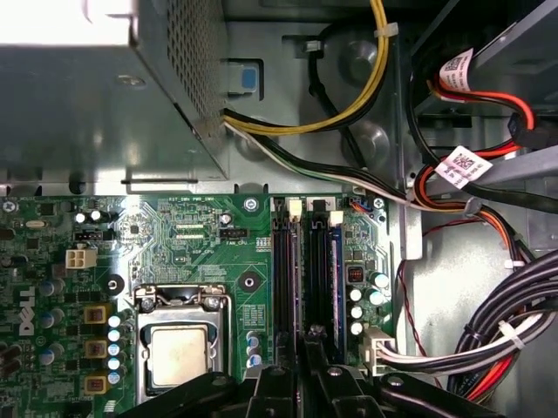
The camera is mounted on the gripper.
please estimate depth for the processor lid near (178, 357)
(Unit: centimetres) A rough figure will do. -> Somewhere near 18 centimeters.
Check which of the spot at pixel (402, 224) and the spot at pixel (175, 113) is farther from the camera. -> The spot at pixel (402, 224) is the more distant one.
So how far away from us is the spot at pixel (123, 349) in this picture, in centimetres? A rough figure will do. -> About 18 centimeters from the camera.
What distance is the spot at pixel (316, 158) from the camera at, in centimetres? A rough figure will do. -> Approximately 21 centimeters.
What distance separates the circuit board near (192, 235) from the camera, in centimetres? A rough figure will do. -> It's 19 centimeters away.
